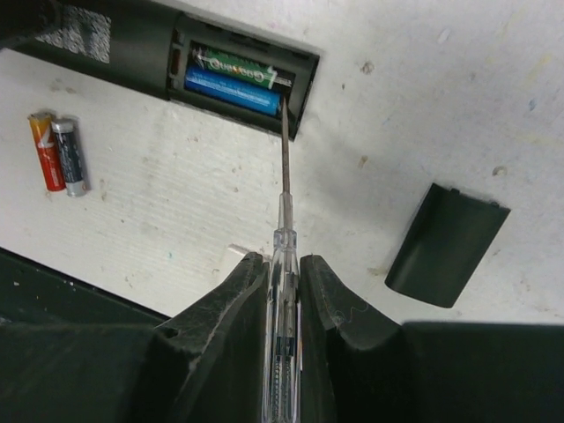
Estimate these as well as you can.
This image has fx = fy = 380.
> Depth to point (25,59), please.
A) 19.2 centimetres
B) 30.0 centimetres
A)
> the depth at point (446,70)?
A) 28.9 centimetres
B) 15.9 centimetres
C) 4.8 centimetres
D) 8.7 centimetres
B)
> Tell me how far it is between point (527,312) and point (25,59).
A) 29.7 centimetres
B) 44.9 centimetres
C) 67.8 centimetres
A)
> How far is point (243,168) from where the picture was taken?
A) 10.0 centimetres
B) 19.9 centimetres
B)
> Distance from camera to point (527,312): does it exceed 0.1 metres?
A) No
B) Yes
B)
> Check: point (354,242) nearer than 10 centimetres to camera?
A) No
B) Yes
A)
